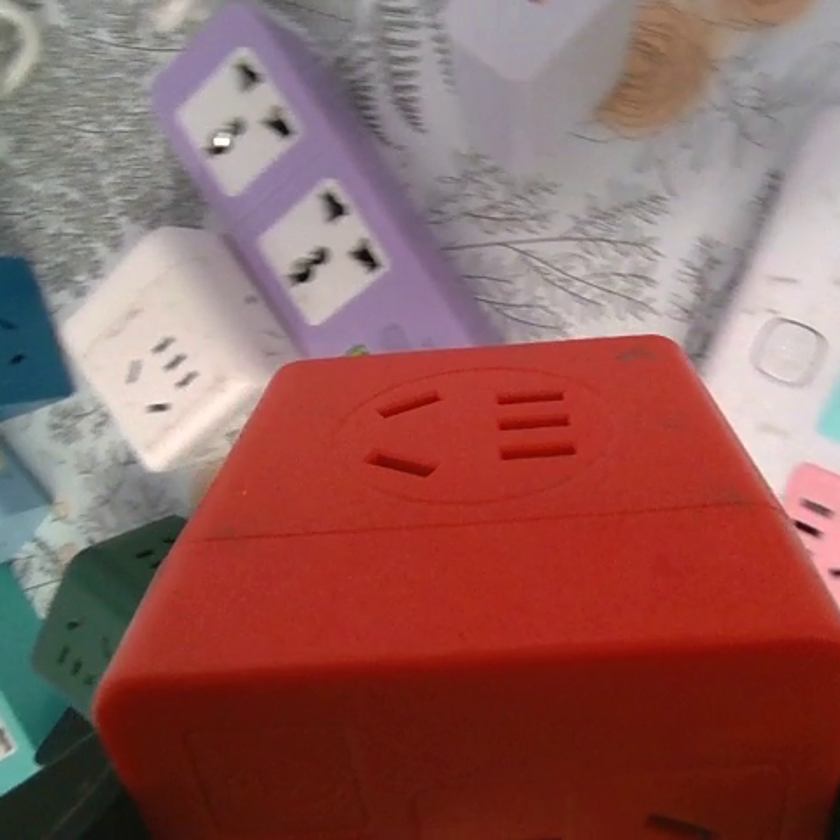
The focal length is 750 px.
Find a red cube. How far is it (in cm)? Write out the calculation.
Pixel: (489, 634)
Edge pixels: (151, 588), (823, 588)
Span in the image = 823 - 151 = 672 px
Physical span ≈ 5.9 cm
Distance = focal length × physical span / span in the image = 750 × 5.9 / 672 = 6.6 cm
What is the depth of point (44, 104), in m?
0.291
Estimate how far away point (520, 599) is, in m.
0.063
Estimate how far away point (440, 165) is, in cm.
24.8
